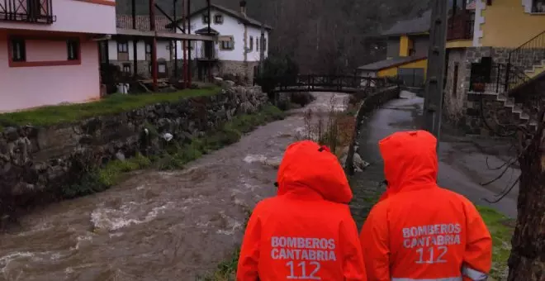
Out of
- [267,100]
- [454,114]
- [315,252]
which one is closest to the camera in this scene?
[315,252]

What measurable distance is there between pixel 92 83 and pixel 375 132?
10820mm

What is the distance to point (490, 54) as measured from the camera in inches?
698

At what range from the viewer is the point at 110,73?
875 inches

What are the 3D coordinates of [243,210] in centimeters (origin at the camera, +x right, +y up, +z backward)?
(-76, -182, -1259)

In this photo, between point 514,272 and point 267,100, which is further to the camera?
point 267,100

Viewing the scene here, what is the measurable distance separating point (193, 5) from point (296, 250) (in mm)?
60186

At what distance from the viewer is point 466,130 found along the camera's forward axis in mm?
18141

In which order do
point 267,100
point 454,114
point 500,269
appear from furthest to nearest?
point 267,100
point 454,114
point 500,269

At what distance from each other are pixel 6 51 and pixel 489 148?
15231mm

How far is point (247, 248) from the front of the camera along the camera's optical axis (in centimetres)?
302

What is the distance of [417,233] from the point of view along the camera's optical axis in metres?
3.00

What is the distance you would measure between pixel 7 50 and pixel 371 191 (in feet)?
37.8

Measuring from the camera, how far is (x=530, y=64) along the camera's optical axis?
56.3 feet

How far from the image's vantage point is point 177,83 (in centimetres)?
2456

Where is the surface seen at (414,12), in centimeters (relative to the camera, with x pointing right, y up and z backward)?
(1889, 1692, -6412)

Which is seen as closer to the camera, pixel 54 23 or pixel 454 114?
pixel 54 23

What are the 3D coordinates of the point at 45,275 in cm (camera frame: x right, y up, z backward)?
(-420, -249, -893)

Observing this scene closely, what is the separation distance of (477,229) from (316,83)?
115ft

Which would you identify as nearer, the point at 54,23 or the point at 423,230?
the point at 423,230

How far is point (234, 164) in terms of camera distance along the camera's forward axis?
1794cm

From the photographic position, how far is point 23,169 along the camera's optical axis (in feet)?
40.8

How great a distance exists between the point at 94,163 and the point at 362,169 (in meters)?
8.24
